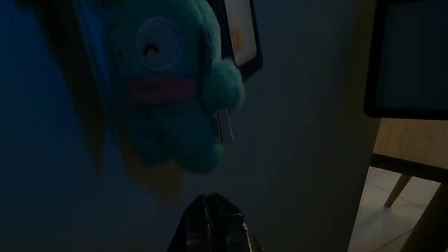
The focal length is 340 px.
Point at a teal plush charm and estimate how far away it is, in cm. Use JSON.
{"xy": [174, 80], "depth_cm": 16.5}
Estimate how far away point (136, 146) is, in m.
0.19
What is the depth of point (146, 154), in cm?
19.0
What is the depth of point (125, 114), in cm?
18.0
